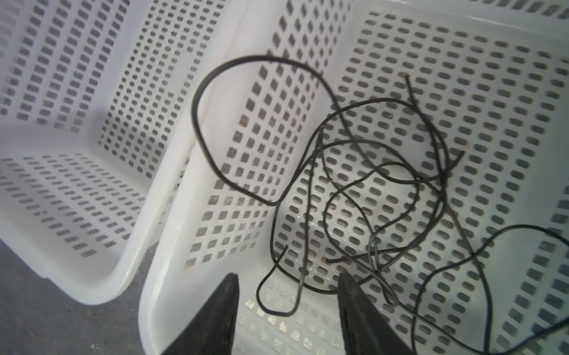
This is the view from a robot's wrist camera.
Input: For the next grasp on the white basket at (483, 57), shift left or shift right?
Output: Right, no doubt.
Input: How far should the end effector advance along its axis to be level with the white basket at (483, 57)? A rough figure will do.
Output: About 13 cm.
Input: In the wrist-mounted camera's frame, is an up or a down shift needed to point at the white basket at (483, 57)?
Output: Looks like up.
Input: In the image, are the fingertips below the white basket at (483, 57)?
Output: Yes.
